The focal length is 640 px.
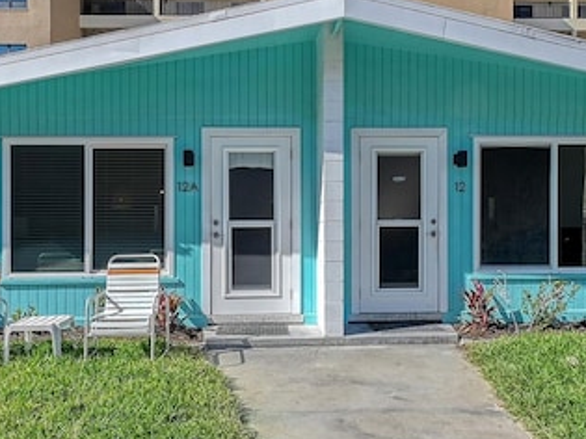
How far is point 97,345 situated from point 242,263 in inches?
73.8

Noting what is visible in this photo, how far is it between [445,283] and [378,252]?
2.77 feet

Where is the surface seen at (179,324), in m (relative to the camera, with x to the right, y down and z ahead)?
(-1.28, 1.18, 7.02)

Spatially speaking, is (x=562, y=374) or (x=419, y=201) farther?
(x=419, y=201)

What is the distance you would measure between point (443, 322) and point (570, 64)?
3.05 meters

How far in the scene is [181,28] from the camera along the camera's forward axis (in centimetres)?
629

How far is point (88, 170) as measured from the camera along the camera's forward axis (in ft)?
23.0

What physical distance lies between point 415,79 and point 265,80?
1.73 meters

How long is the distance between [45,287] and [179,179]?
6.31 ft

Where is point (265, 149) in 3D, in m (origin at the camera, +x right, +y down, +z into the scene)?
(-0.33, -0.79, 7.24)

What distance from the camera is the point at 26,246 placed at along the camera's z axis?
697 centimetres

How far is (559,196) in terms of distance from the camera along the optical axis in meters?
7.58

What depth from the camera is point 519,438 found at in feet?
14.2

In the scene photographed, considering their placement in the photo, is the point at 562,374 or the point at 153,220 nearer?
the point at 562,374

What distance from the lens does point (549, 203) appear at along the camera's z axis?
759 cm

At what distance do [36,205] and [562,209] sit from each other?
238 inches

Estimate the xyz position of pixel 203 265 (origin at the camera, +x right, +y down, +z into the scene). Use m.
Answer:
(-1.02, 0.52, 7.14)

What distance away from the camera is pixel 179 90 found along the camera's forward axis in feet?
23.4

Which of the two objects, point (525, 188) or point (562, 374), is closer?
point (562, 374)

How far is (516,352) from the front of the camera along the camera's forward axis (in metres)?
5.90

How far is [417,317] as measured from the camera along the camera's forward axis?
7378 millimetres
